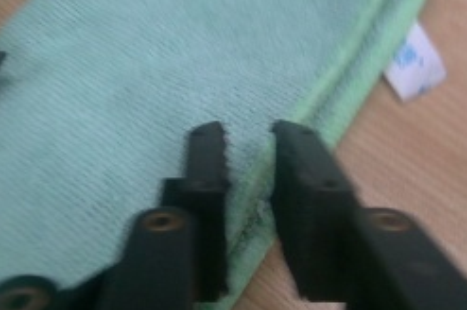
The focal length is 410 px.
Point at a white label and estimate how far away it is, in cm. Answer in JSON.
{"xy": [411, 61], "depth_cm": 14.5}
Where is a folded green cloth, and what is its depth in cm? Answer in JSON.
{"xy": [125, 65], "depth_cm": 14.1}
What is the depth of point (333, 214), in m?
0.073
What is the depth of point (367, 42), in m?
0.142
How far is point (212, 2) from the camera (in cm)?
15.3
